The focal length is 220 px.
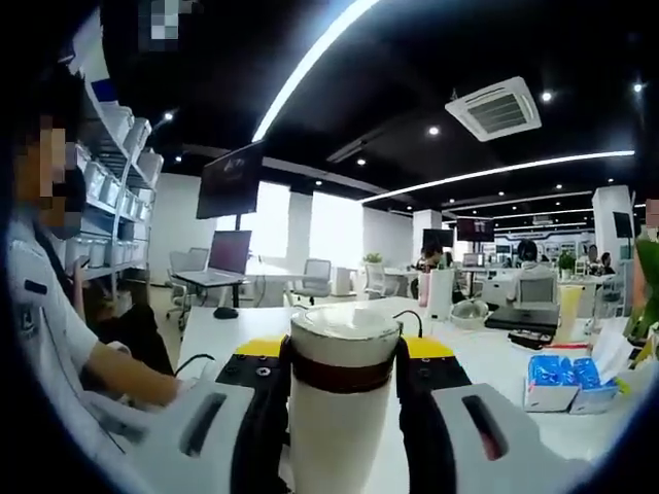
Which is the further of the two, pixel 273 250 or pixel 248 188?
pixel 273 250

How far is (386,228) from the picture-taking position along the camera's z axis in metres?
6.119

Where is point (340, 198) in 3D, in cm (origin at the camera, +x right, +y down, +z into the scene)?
(-1.7, -114.6, 580.7)

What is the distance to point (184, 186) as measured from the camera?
144.71 inches

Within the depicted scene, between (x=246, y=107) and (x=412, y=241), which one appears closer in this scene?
(x=246, y=107)

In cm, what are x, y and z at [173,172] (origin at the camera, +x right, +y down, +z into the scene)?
(-361.1, -146.9, 348.6)

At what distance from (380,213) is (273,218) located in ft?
9.895

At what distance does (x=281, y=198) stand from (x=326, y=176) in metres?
1.171

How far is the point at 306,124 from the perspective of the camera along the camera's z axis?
3014mm

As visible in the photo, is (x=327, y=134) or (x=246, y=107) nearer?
(x=246, y=107)

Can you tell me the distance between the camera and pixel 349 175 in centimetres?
470.6

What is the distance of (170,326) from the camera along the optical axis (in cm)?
185.3

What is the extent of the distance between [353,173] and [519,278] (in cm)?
400.2

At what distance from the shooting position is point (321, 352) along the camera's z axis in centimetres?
8.9

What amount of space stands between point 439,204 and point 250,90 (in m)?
5.596

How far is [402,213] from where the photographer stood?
642.4 cm

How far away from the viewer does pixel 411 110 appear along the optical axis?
2454 millimetres
